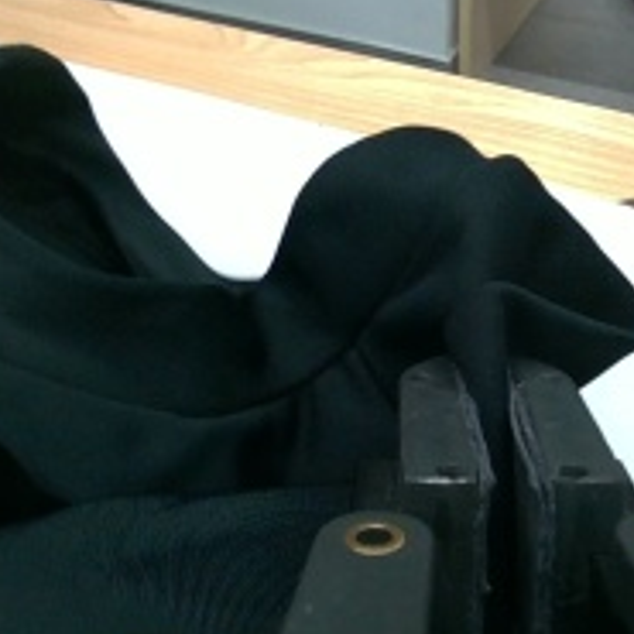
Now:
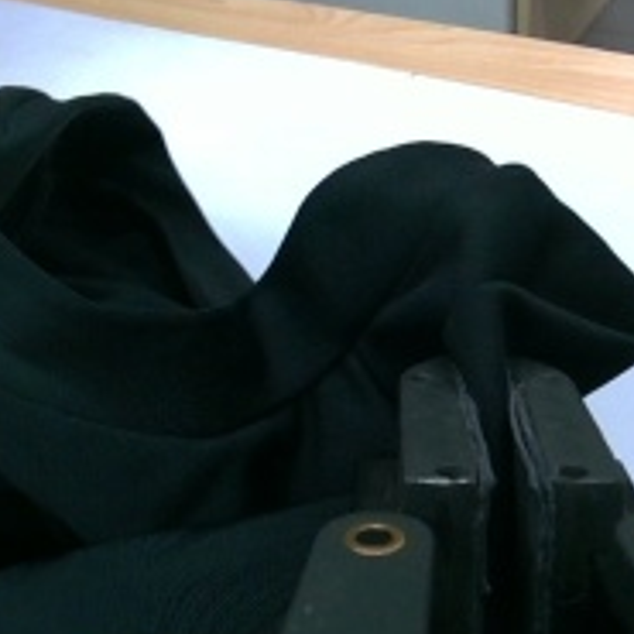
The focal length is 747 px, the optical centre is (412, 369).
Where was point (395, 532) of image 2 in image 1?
on the gripper
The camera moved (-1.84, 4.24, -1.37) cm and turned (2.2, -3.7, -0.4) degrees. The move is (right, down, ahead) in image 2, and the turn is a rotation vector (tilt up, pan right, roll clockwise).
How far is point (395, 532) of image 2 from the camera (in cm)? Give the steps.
Same point in image 1: it moves with the camera, so can't triangulate
Estimated depth ≈ 7.2 cm
